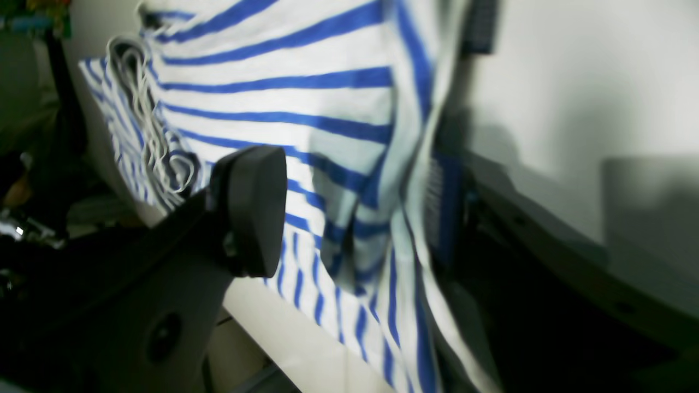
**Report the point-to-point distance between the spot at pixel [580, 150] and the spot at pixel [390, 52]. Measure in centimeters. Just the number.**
6.5

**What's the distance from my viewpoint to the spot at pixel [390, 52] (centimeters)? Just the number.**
10.3

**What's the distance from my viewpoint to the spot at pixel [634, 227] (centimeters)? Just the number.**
7.6

